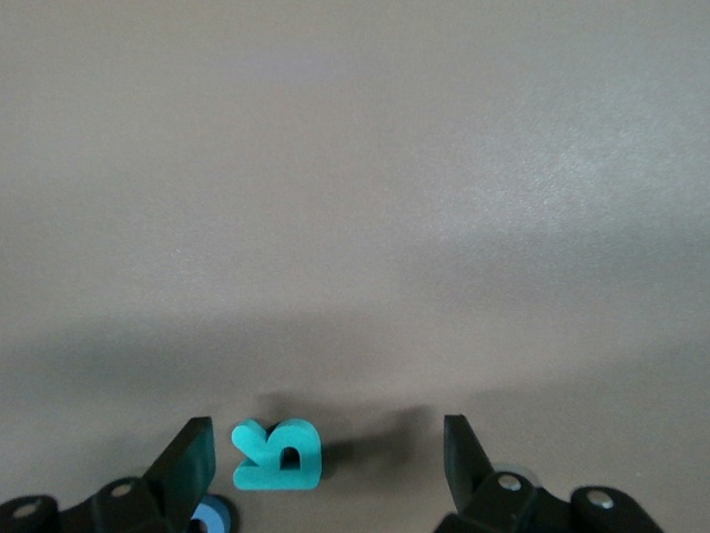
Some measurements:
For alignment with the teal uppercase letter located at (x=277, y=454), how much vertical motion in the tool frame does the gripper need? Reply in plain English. 1.3 centimeters down in the wrist view.
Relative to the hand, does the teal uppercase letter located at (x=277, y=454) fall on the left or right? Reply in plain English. For the teal uppercase letter located at (x=277, y=454), it's left.
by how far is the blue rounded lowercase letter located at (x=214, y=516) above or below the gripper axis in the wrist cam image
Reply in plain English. The blue rounded lowercase letter located at (x=214, y=516) is 3.8 centimeters down.
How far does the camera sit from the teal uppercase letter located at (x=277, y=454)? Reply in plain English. The teal uppercase letter located at (x=277, y=454) sits about 16.6 centimeters away.
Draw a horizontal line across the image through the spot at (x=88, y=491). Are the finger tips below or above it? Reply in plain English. In the image, the finger tips are above the spot at (x=88, y=491).
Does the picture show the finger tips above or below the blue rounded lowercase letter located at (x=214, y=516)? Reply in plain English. In the picture, the finger tips are above the blue rounded lowercase letter located at (x=214, y=516).
